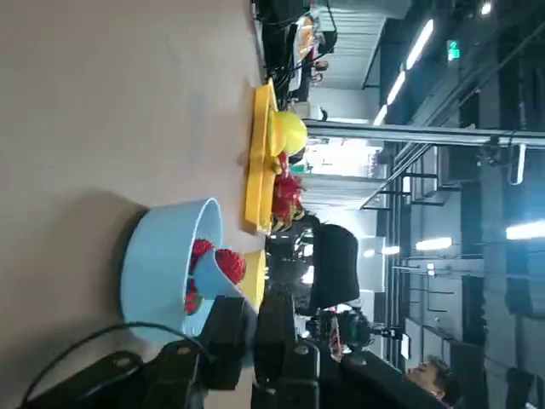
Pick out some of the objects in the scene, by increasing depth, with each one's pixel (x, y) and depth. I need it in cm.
1. light blue bucket: [156, 263], 19.9 cm
2. yellow container: [253, 283], 56.4 cm
3. yellow tray: [261, 175], 66.7 cm
4. red dragon fruit: [288, 189], 79.3 cm
5. black office chair: [335, 282], 153.2 cm

